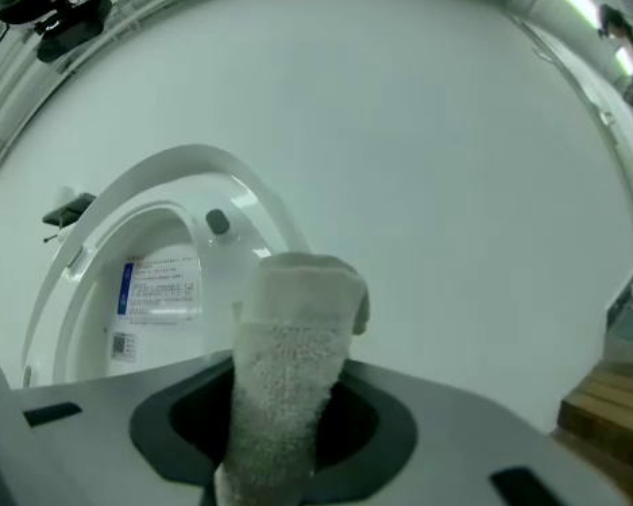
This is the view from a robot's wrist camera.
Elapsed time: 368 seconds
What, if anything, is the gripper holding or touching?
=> A whitish cloth.
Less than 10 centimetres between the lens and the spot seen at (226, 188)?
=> No
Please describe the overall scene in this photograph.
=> A wide-angle view looks past a grey gripper, which holds a folded, whitish cloth, towards a large, plain pale surface. To the left is a glossy white object with a rounded outline and a label bearing printed text and a square code. Brown wooden material is visible at the lower right edge.
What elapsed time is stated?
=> The stated elapsed time is 368 seconds.
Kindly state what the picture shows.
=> The picture shows a grey gripper holding a light-coloured cloth in front of a glossy white, rounded object and a broad pale surface.
